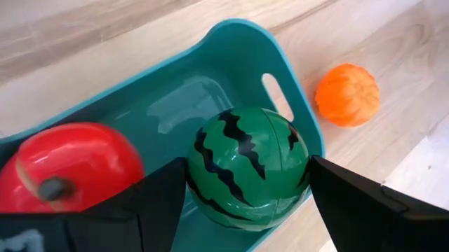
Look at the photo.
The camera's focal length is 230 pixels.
[INFO] the striped round green toy watermelon width: 2 in
[INFO] measured depth of the red plastic tomato: 3 in
